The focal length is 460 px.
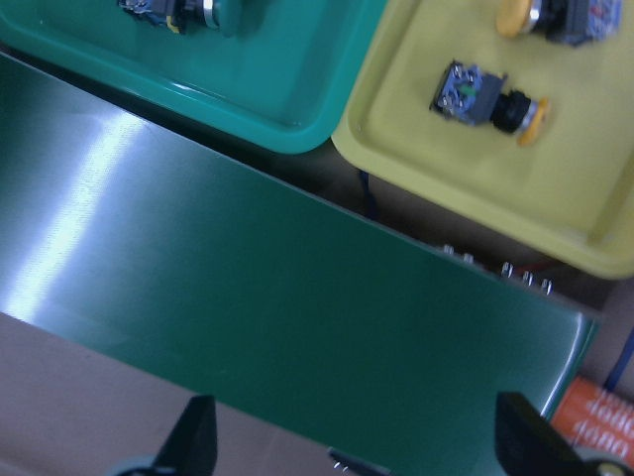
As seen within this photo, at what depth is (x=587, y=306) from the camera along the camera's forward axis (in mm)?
367

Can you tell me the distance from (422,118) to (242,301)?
0.191m

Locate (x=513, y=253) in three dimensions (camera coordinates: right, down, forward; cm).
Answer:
(15.0, 1.5, 36.1)

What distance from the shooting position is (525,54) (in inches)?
13.58

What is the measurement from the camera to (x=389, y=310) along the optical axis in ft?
0.951

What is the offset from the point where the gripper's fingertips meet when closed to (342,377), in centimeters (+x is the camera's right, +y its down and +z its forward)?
(0.2, 3.1, 13.4)

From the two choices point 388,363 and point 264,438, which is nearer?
point 388,363

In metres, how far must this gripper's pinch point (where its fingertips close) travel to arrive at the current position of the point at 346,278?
0.132

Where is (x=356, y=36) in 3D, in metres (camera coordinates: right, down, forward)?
(0.022, -0.135, 0.311)

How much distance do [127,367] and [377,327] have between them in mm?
211

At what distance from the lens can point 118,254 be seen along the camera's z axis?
0.932 feet

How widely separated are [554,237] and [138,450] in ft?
1.203

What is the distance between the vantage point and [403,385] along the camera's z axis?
29.5 centimetres

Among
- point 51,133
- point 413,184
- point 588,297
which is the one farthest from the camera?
point 588,297

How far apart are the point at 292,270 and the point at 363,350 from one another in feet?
0.225

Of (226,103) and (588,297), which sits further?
(588,297)

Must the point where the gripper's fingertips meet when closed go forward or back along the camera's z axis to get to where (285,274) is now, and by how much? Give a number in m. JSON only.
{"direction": "forward", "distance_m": 0.127}

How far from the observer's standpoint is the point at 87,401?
1.210ft

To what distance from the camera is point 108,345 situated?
0.290 m

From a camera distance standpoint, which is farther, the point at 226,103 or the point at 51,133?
the point at 226,103

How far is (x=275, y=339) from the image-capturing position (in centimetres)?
29.1

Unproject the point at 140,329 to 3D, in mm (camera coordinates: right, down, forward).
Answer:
(-115, 60, 289)

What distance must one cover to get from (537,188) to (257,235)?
0.728ft

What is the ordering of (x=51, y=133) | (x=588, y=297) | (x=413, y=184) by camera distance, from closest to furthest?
(x=51, y=133), (x=413, y=184), (x=588, y=297)

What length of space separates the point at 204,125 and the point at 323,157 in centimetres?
9.2

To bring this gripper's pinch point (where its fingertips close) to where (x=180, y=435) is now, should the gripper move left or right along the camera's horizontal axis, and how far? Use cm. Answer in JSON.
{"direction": "left", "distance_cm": 4.8}

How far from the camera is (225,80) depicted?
340mm
